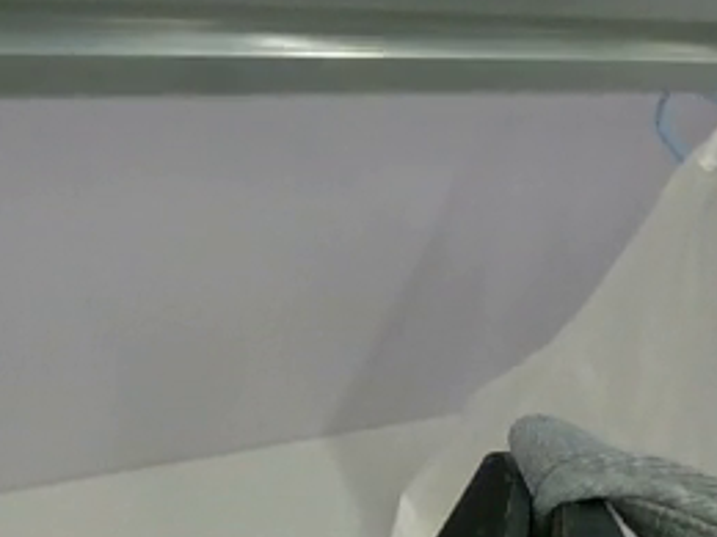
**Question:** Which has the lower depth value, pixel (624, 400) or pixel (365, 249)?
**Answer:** pixel (624, 400)

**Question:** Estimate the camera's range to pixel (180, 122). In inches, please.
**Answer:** 23.5

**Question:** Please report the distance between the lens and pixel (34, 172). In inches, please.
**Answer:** 23.0

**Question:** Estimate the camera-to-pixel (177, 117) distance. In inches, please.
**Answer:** 23.4

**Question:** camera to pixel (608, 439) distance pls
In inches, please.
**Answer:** 24.2

